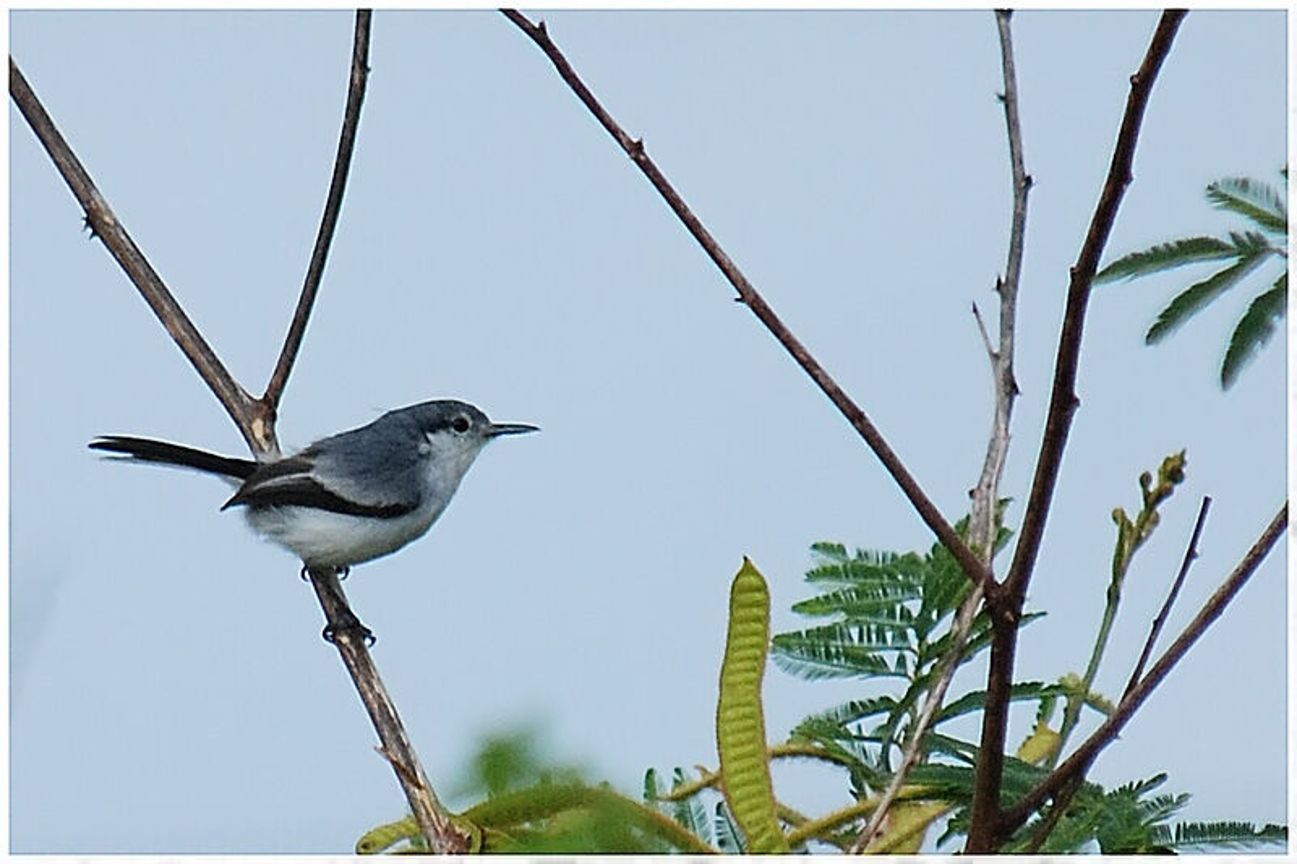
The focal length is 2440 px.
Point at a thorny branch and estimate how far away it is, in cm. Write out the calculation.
Pixel: (263, 412)
Edges: (10, 62), (445, 846)
Apparent span = √((445 - 10)² + (846 - 62)²) = 897 px
Real span ≈ 25.8 cm
Distance from the camera = focal length · real span / apparent span = 2440 · 25.8 / 897 = 70.2 cm
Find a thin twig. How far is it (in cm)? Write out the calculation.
Pixel: (994, 444)
Edges: (858, 853), (1007, 10)
Apparent span = √((1007 - 858)² + (853 - 10)²) = 856 px
Real span ≈ 18.8 cm
Distance from the camera = focal length · real span / apparent span = 2440 · 18.8 / 856 = 53.6 cm
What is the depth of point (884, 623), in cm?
58.1
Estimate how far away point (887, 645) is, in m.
0.577
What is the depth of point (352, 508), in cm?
98.4
